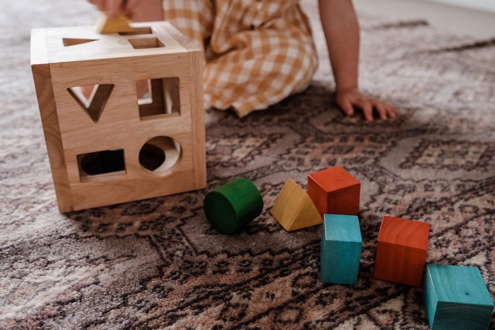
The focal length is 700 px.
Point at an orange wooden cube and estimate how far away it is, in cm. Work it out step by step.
Pixel: (401, 250)
Edges: (398, 282), (405, 218)
Size in the image = √((405 - 398)² + (282 - 218)²) = 64 px
Physical size ≈ 4.7 cm
Depth = focal length · physical size / size in the image = 700 · 4.7 / 64 = 51.4 cm
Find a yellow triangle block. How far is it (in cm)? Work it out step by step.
Pixel: (295, 208)
Edges: (280, 190), (309, 226)
Size in the image = √((309 - 280)² + (226 - 190)²) = 46 px
Physical size ≈ 3.8 cm
Depth = focal length · physical size / size in the image = 700 · 3.8 / 46 = 57.8 cm
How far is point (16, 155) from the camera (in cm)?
67.8
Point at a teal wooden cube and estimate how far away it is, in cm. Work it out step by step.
Pixel: (340, 249)
Edges: (339, 283), (341, 215)
Size in the image = √((341 - 339)² + (283 - 215)²) = 68 px
Physical size ≈ 5.0 cm
Depth = focal length · physical size / size in the image = 700 · 5.0 / 68 = 51.5 cm
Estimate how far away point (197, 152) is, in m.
0.609
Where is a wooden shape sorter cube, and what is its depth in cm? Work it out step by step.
Pixel: (120, 112)
Edges: (84, 26), (154, 195)
Size in the image = √((154 - 84)² + (195 - 26)²) = 183 px
Physical size ≈ 15.3 cm
Depth = focal length · physical size / size in the image = 700 · 15.3 / 183 = 58.5 cm
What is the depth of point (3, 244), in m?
0.552
